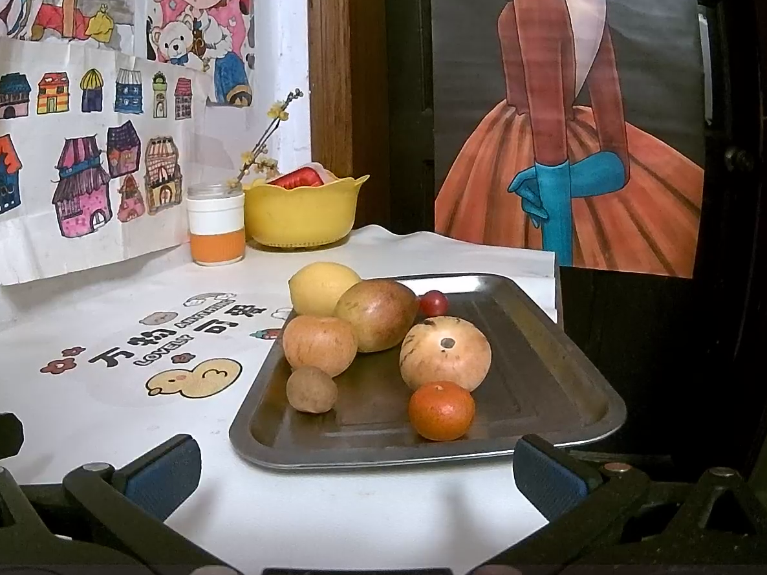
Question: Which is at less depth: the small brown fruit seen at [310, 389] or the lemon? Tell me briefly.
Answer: Pretty sure it's the small brown fruit.

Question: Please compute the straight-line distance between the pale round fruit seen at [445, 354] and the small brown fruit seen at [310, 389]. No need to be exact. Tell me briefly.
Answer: I'd say 78 millimetres.

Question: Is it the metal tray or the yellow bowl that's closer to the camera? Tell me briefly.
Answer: It looks like the metal tray is nearer.

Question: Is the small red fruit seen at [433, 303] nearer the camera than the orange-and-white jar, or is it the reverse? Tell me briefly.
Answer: The small red fruit is nearer.

